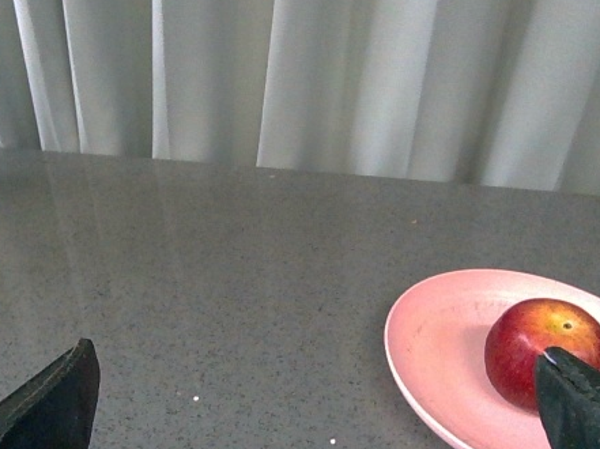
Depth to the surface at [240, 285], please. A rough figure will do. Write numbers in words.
Twenty inches

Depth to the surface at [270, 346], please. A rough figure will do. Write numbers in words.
Eighteen inches

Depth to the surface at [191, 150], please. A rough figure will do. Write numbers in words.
Thirty inches

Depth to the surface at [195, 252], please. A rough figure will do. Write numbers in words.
Twenty-two inches

